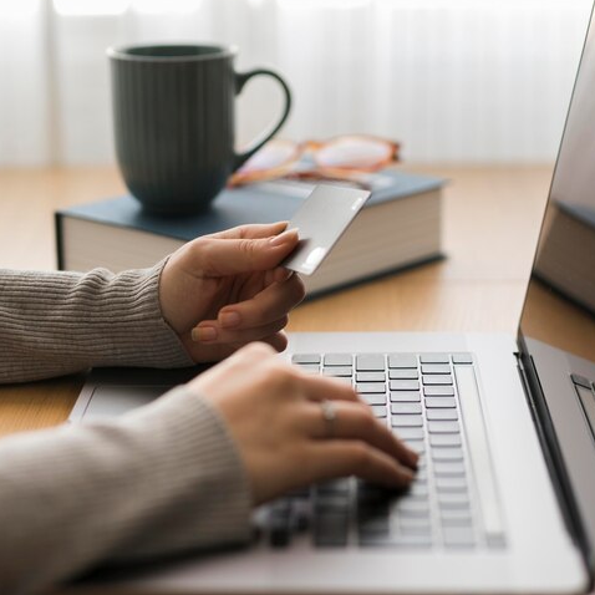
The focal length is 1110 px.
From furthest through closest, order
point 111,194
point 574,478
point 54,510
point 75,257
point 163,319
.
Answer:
1. point 111,194
2. point 75,257
3. point 163,319
4. point 574,478
5. point 54,510

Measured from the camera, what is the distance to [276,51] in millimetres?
1704

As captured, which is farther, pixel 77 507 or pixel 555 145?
pixel 555 145

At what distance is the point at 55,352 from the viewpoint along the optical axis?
806 millimetres

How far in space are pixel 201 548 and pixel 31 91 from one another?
127 centimetres

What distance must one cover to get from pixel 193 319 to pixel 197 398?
23cm

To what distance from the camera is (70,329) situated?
811 millimetres

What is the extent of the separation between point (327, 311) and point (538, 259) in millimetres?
207

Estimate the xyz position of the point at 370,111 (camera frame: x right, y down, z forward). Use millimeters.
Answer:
(113, -289, 1727)

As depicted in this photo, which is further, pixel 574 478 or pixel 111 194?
pixel 111 194

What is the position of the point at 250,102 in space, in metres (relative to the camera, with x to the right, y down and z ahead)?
(-0.07, -0.30, 1.74)

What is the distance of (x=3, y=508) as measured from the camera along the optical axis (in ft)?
1.66

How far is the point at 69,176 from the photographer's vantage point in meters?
1.54

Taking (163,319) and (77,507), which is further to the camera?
(163,319)

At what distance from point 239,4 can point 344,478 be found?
1.22 m

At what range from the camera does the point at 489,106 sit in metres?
1.70

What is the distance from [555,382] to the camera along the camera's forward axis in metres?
0.74

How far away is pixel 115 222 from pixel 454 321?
325mm

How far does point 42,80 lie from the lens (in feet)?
5.53

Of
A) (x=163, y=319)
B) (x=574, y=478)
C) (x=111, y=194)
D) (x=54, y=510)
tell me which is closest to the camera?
(x=54, y=510)

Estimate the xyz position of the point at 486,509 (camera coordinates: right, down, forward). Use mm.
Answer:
(99, 112, 591)

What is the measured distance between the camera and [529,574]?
533 mm

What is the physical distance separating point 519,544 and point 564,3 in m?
1.26
